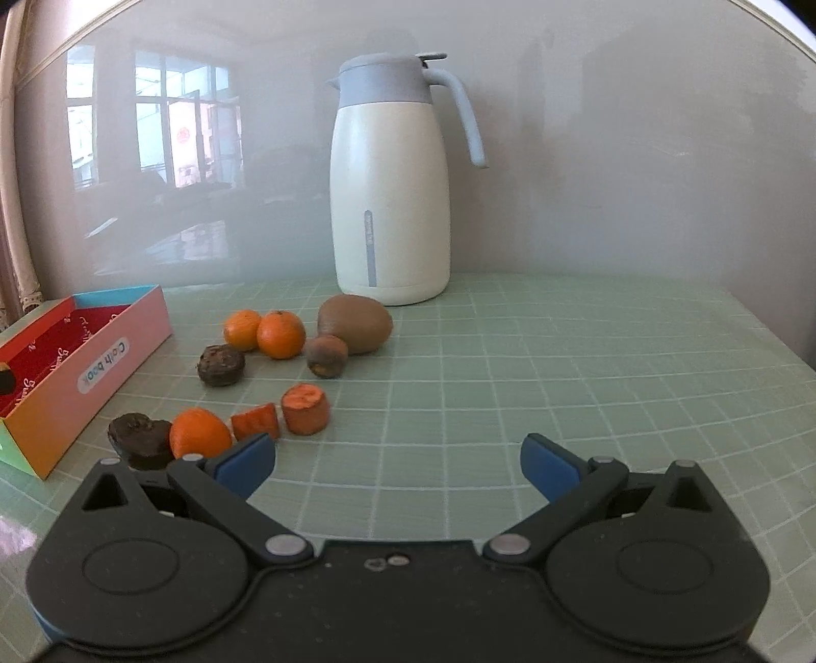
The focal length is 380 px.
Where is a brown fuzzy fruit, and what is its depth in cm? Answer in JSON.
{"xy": [327, 353], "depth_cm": 27.9}
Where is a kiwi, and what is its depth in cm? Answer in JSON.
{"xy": [361, 321], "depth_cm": 29.9}
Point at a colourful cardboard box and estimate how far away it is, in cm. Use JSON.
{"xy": [108, 339], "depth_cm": 26.4}
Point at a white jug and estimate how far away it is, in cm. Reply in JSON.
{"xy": [389, 167], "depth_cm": 33.6}
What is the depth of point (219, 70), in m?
0.390
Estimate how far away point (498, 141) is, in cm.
42.1
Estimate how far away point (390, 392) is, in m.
0.272
